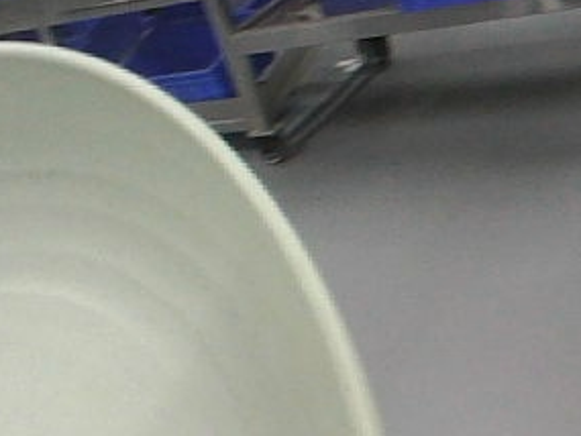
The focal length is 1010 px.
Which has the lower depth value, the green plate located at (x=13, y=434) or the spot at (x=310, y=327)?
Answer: spot at (x=310, y=327)
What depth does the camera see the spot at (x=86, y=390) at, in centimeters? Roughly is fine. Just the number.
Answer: 30
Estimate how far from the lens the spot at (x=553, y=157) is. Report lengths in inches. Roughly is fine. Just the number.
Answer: 94
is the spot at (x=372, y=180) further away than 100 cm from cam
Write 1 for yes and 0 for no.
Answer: 1
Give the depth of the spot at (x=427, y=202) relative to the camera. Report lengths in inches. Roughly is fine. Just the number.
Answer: 95
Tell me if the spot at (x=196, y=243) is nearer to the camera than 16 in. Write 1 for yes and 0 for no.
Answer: 1
